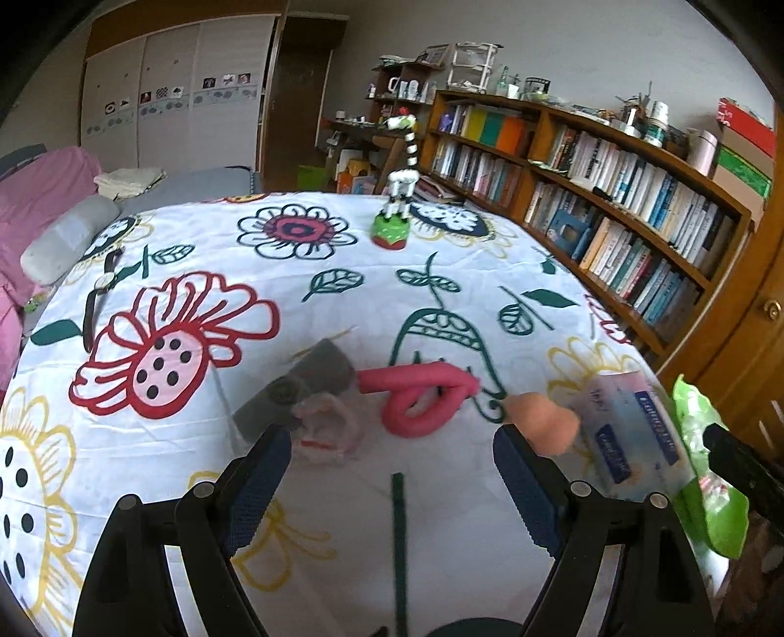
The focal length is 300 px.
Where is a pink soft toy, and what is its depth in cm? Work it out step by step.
Position in the image: (406, 381)
Edge pixels: (417, 364), (424, 436)
Size in the image = √((424 - 417)² + (436 - 364)²) = 72 px
Real size ≈ 4.7 cm
Distance from the camera = focal length × real size / size in the image = 300 × 4.7 / 72 = 19.6 cm
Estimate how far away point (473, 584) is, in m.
0.128
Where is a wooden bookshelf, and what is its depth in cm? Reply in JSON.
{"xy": [545, 118], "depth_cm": 77.5}
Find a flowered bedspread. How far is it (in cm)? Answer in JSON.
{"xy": [224, 290], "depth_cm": 24.4}
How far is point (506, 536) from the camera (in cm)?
15.1
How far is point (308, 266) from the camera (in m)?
0.293
